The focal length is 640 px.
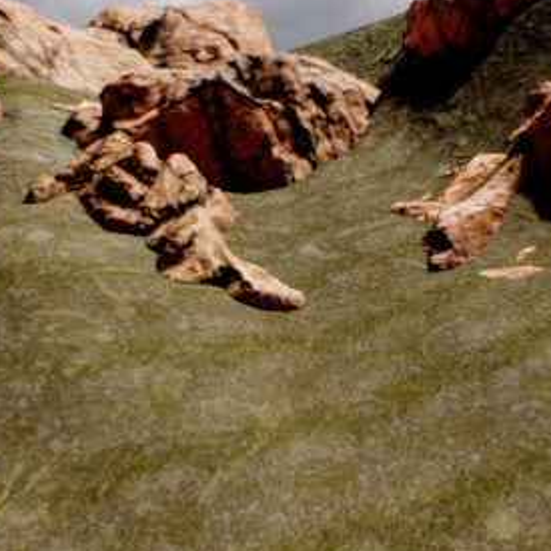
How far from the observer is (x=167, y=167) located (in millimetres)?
23748

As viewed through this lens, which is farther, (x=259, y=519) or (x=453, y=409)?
(x=453, y=409)

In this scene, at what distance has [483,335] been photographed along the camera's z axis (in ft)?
49.0

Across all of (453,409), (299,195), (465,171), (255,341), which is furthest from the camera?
(299,195)

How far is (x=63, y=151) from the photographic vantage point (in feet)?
96.6

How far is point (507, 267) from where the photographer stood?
1704cm

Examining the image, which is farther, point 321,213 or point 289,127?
point 289,127

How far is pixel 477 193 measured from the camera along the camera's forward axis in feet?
66.1

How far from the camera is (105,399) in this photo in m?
15.4

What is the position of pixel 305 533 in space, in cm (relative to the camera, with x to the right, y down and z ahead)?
(61, 464, 1171)

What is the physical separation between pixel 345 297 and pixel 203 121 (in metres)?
13.3

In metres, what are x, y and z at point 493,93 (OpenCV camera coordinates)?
(8.98, -7.47, 25.04)

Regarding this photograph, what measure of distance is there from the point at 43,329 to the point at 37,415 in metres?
2.71

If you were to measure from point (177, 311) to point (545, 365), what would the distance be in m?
9.75

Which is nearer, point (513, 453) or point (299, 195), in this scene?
point (513, 453)

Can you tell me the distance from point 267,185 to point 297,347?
39.1 ft

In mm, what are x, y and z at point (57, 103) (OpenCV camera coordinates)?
(-12600, -10247, 39624)

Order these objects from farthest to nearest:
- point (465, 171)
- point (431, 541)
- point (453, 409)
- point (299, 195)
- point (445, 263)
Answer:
point (299, 195) > point (465, 171) > point (445, 263) > point (453, 409) > point (431, 541)

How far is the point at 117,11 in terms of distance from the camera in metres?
61.6

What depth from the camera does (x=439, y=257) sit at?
18195 millimetres

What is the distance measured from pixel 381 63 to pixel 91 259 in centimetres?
2295

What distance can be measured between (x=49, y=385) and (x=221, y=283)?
5725 mm

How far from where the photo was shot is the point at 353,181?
25734mm
